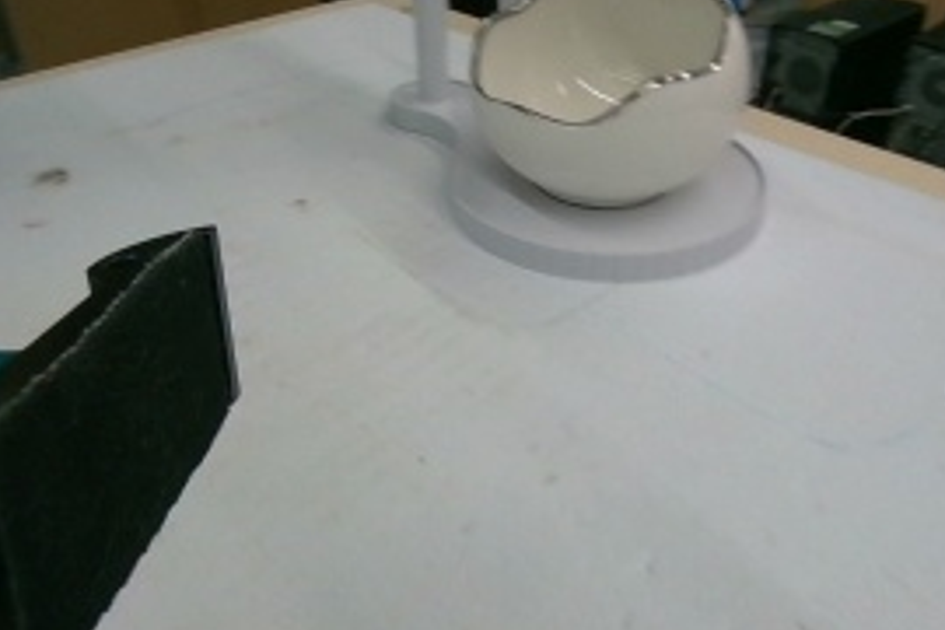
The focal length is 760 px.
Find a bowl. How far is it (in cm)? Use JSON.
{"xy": [610, 75], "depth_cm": 41.9}
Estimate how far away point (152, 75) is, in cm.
58.2
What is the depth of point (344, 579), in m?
0.222
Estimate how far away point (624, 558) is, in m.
0.226
